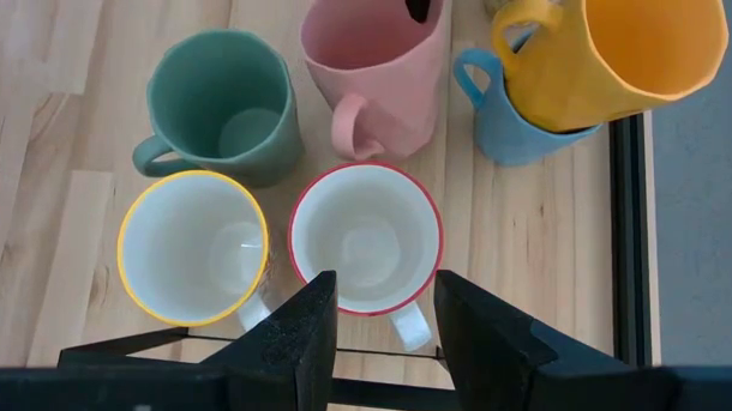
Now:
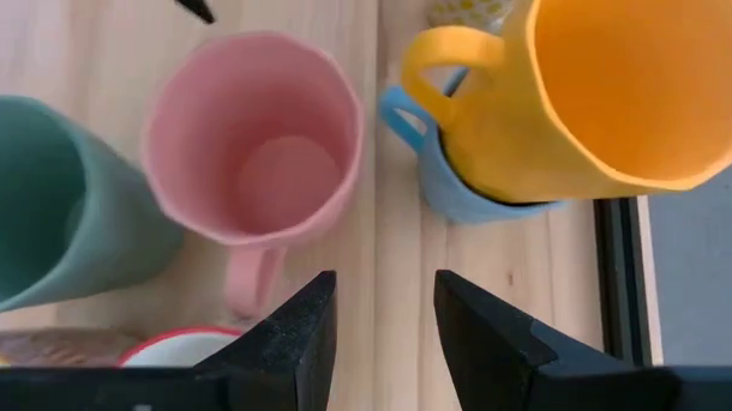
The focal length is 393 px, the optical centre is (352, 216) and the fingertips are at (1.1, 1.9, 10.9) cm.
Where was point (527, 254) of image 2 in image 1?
[555, 191]
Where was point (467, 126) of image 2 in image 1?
[529, 71]
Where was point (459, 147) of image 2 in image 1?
[519, 90]
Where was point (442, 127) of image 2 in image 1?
[507, 76]
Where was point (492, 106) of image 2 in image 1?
[550, 53]
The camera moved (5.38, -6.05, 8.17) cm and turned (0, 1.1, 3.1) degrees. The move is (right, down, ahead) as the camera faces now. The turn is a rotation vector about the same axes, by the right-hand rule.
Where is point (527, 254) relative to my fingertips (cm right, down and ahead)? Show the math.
Match in image 1: (555, 191)
Lens distortion: small
Without the rotation = (555, 191) rotated by (0, -1.1, -3.1) degrees = (544, 181)
Disparity in y = 181 - 254 = -73 px
Pixels from centre = 181 - 216 = -35 px
Depth = (focal length · move down - pixels from centre · move ahead) / disparity = (393 · (-6.05) - (-35) · 8.17) / (-73) = (-2377.65 - (-285.95)) / (-73) = -2091.7 / (-73) = 28.7 cm
Right of the camera = (x - centre x) · depth / focal length = (527 - 352) · 28.7 / 393 = 12.8 cm
Down from the camera = (y - centre y) · depth / focal length = (254 - 216) · 28.7 / 393 = 2.8 cm
From the fingertips = (right, down, depth) - fingertips = (12.8, 2.8, 28.7) - (1.1, 1.9, 10.9) = (11.7, 0.9, 17.8) cm
Between the fingers? no
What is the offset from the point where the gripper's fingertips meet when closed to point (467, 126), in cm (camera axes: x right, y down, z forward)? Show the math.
Match in image 1: (529, 71)
Lens distortion: small
Without the rotation = (529, 71) rotated by (0, -1.1, -3.1) degrees = (512, 63)
Disparity in y = 63 - 126 = -63 px
Pixels from centre = 63 - 216 = -153 px
Depth = (focal length · move down - pixels from centre · move ahead) / disparity = (393 · (-6.05) - (-153) · 8.17) / (-63) = (-2377.65 - (-1250.01)) / (-63) = -1127.64 / (-63) = 17.9 cm
Right of the camera = (x - centre x) · depth / focal length = (467 - 352) · 17.9 / 393 = 5.2 cm
Down from the camera = (y - centre y) · depth / focal length = (126 - 216) · 17.9 / 393 = -4.1 cm
From the fingertips = (right, down, depth) - fingertips = (5.2, -4.1, 17.9) - (1.1, 1.9, 10.9) = (4.1, -6.0, 7.0) cm
Between the fingers? no
